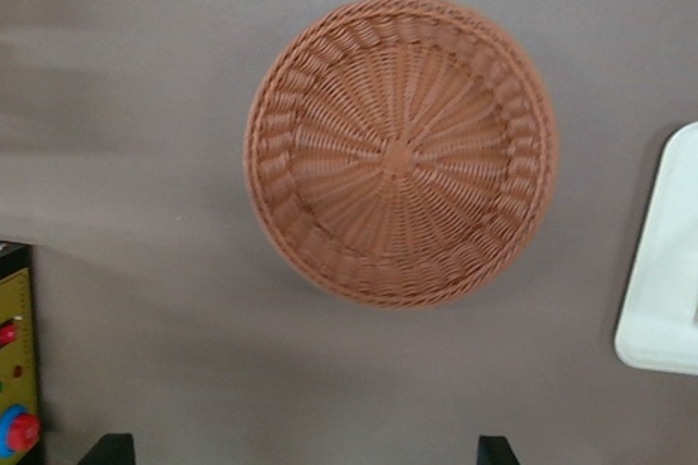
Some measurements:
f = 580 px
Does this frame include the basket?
Yes
